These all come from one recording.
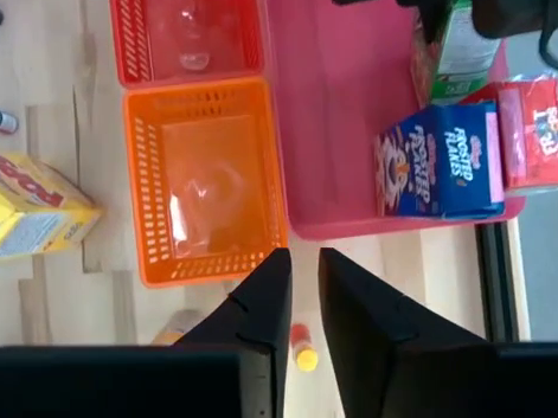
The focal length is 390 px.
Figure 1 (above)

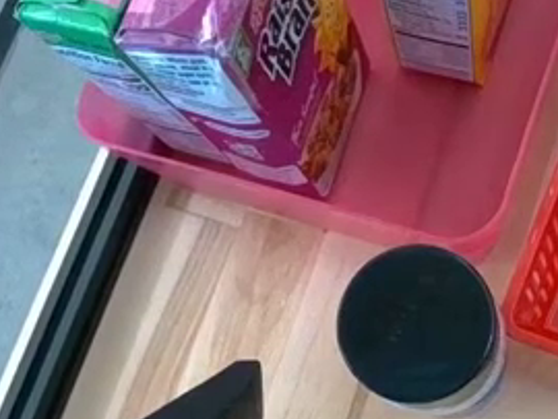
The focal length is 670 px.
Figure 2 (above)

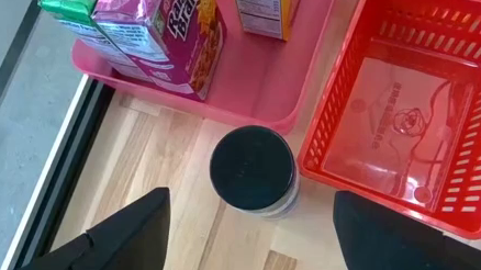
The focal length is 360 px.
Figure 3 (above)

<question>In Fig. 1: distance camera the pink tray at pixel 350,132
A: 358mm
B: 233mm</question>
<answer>A</answer>
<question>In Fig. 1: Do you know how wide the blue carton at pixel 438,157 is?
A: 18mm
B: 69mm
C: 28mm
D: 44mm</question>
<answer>B</answer>
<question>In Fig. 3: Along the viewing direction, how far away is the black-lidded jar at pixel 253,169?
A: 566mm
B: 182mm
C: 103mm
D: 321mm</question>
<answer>B</answer>
